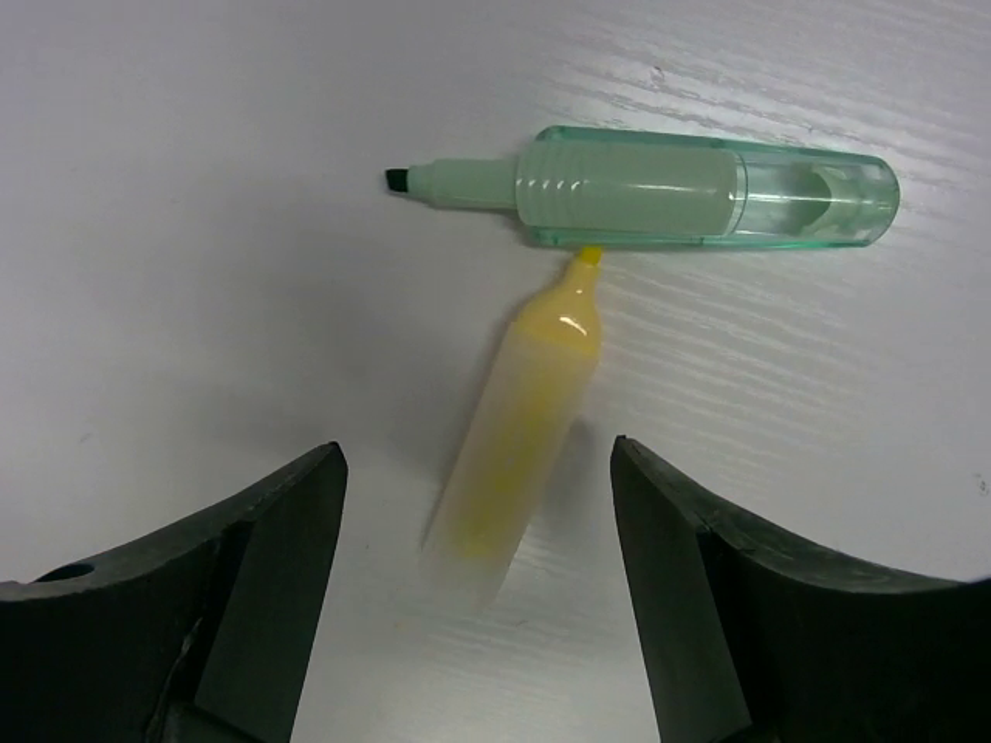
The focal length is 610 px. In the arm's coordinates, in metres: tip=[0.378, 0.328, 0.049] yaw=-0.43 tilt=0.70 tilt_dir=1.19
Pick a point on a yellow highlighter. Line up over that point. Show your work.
Yellow highlighter: at (548, 352)
Going straight down, the gripper lands at: (481, 439)
Gap right in the image ~ 0.017 m
Gap up in the image ~ 0.024 m
Image right, in the arm's axes = (cos(yaw), sin(yaw)) = (cos(-0.43), sin(-0.43)) = (0.909, -0.417)
Image up, in the arm's axes = (-sin(yaw), cos(yaw)) = (0.417, 0.909)
Move = gap right * image right + gap up * image up = 0.017 * (0.909, -0.417) + 0.024 * (0.417, 0.909) = (0.025, 0.015) m
Target = tip + move = (0.378, 0.328) + (0.025, 0.015) = (0.403, 0.343) m
Length of the move = sqrt(0.025**2 + 0.015**2) = 0.029 m
Already lined up (within 0.02 m)? 0.029 >= 0.02, so no
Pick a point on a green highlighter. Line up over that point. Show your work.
Green highlighter: at (613, 189)
Going straight down, the gripper lands at: (481, 439)
Gap right in the image ~ 0.032 m
Gap up in the image ~ 0.062 m
Image right, in the arm's axes = (cos(yaw), sin(yaw)) = (cos(-0.43), sin(-0.43)) = (0.909, -0.417)
Image up, in the arm's axes = (-sin(yaw), cos(yaw)) = (0.417, 0.909)
Move = gap right * image right + gap up * image up = 0.032 * (0.909, -0.417) + 0.062 * (0.417, 0.909) = (0.055, 0.043) m
Target = tip + move = (0.378, 0.328) + (0.055, 0.043) = (0.433, 0.371) m
Length of the move = sqrt(0.055**2 + 0.043**2) = 0.070 m
Already lined up (within 0.02 m)? 0.070 >= 0.02, so no
